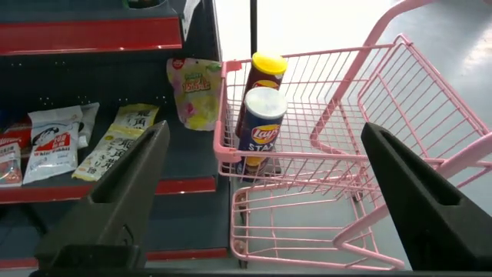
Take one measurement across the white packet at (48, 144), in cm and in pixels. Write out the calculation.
Physical size ~ 12.2 cm
Edges: (31, 143), (76, 146)
Size in pixels = sqrt((76 - 31)**2 + (146 - 143)**2) = 45 px
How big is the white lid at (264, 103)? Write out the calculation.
Physical size ~ 6.8 cm
Edges: (244, 103), (287, 103)
Size in pixels = 287 - 244 = 43 px
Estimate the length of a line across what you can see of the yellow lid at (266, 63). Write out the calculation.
Physical size ~ 6.6 cm
Edges: (252, 61), (286, 66)
Size in pixels = sqrt((286 - 252)**2 + (66 - 61)**2) = 34 px
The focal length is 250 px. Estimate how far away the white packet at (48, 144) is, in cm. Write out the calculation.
Depth = focal length * physical size / size in pixels = 250 * 12.2 / 45 = 67.8 cm
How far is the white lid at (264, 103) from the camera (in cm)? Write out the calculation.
Depth = focal length * physical size / size in pixels = 250 * 6.8 / 43 = 39.5 cm
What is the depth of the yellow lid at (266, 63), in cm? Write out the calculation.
Depth = focal length * physical size / size in pixels = 250 * 6.6 / 34 = 48.5 cm
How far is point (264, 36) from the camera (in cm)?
227.1
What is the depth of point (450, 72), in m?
1.88
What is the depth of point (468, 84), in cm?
179.4
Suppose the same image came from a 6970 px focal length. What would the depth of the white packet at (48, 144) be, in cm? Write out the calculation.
Depth = focal length * physical size / size in pixels = 6970 * 12.2 / 45 = 1889.6 cm
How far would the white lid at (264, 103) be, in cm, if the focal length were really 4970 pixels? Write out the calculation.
Depth = focal length * physical size / size in pixels = 4970 * 6.8 / 43 = 786.0 cm
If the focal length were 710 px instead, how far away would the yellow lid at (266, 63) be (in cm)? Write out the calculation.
Depth = focal length * physical size / size in pixels = 710 * 6.6 / 34 = 137.8 cm
